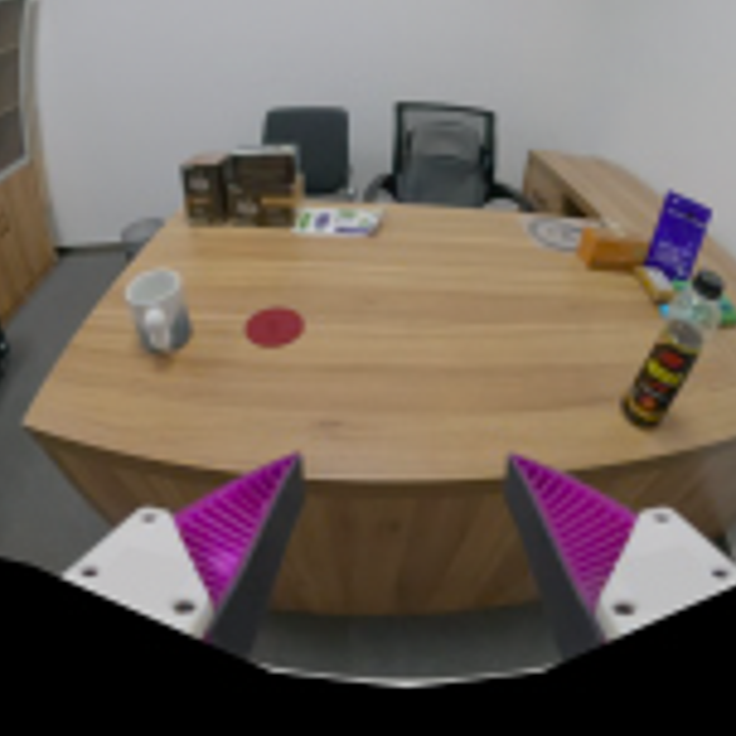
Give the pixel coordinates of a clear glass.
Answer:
(714, 317)

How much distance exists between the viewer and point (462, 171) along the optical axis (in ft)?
4.772

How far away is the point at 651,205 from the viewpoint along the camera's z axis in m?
1.158

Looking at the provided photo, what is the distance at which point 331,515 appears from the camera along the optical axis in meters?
0.537

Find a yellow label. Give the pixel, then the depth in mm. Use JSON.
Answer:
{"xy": [660, 380], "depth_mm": 425}

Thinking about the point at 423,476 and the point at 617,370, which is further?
the point at 617,370

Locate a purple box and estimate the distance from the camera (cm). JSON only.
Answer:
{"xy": [680, 234], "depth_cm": 71.8}

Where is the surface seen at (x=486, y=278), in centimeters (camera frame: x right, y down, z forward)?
(21.9, -16.3, 74.9)

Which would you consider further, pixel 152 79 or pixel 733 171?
pixel 152 79

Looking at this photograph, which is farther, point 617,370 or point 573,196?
point 573,196

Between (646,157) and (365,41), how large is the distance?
1356 mm

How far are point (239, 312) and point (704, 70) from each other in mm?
1671

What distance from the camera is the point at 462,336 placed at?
2.060 feet

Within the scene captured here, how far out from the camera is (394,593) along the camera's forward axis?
2.668 ft

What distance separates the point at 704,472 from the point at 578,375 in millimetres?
318

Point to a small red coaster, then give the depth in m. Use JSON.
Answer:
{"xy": [278, 326], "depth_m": 0.632}

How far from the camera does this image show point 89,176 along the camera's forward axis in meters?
1.886

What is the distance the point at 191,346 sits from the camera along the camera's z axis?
592 millimetres

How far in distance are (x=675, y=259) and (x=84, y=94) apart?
2.725 m

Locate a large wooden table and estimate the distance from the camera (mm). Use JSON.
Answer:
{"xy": [423, 370], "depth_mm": 574}

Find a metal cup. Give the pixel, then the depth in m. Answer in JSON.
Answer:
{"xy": [162, 317], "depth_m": 0.514}

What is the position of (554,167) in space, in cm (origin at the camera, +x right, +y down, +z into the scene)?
(70.5, -75.0, 136.5)

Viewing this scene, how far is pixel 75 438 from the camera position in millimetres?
452
